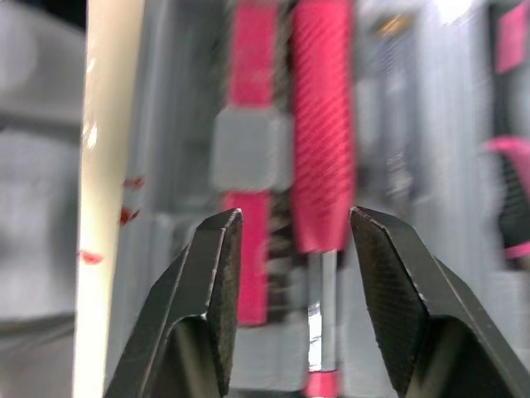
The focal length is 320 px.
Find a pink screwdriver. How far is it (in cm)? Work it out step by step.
Pixel: (325, 176)
Endpoints: (292, 198), (352, 198)
Size in pixels = 352 - 292 = 60 px
True size ≈ 2.0 cm
Distance from the camera = focal length · true size / size in pixels = 320 · 2.0 / 60 = 10.7 cm
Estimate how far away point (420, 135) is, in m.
0.110
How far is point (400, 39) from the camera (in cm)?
11.4
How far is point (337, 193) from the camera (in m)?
0.104
